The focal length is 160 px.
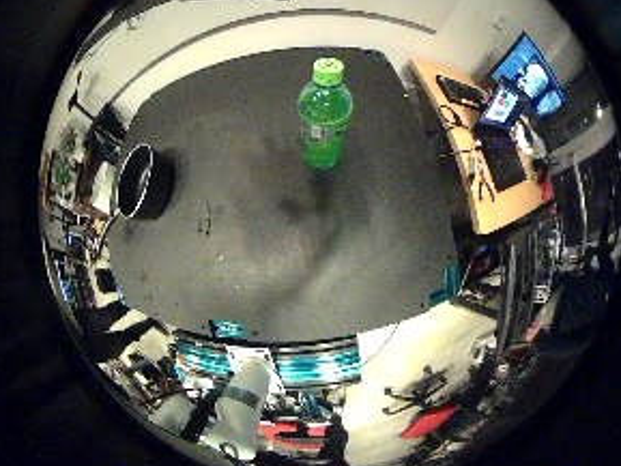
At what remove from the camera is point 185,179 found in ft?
1.137

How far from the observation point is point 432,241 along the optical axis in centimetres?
31.5

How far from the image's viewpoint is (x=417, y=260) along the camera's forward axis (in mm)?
315

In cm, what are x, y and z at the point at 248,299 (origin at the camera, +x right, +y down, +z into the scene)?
(-12.9, 14.3, 32.8)

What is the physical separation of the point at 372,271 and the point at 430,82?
2.297 ft

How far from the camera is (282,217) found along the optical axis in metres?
0.332

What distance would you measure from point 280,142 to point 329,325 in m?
0.415

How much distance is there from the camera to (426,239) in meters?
0.316

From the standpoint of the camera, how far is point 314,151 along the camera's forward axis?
0.245 m

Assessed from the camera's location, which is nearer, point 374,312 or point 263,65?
point 374,312

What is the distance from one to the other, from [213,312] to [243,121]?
1.556 feet

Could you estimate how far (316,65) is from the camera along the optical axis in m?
0.102

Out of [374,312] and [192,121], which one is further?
[192,121]

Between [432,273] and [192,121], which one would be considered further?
[192,121]

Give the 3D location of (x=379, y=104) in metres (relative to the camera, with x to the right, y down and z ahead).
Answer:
(0.190, -0.349, 0.329)

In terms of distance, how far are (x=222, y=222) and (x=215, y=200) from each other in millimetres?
54

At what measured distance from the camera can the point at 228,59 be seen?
36.7 cm

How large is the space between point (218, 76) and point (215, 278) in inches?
26.29

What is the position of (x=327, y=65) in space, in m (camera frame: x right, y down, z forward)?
(0.013, -0.157, 0.100)

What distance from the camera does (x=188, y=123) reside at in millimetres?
356

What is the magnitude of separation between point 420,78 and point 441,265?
0.676m
